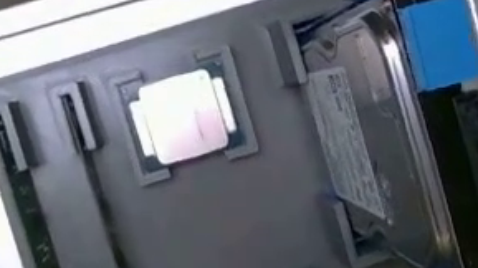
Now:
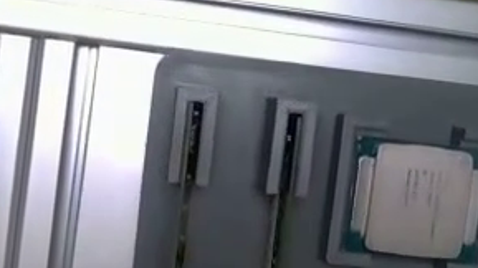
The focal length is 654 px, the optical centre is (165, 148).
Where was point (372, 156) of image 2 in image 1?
[137, 100]
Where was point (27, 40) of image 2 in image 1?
out of view
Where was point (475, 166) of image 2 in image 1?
[212, 76]
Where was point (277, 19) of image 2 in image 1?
[42, 32]
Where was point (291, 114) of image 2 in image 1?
[62, 97]
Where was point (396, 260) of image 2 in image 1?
[193, 164]
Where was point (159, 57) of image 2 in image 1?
out of view
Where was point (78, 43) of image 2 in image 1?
out of view
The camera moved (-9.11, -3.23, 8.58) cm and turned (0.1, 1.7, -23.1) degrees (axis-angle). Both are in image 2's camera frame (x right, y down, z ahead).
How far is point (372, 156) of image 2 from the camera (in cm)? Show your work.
In image 1: (137, 100)
Lens distortion: small
Corrected for the turn = (137, 100) rotated by (-0.1, -1.7, 23.1) degrees = (139, 90)
Disparity in x = 139 − 372 = -233 px
Pixels from centre = 139 − 165 = -26 px
Depth = (focal length × move right − pixels from centre × move ahead) ÷ disparity = (654 × (-9.11) − (-26) × 8.58) ÷ (-233) = (-5957.94 − (-223.08)) ÷ (-233) = -5734.86 ÷ (-233) = 24.6 cm
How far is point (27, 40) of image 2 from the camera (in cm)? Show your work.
In image 1: out of view, so can't triangulate
Estimated depth ≈ 25.9 cm
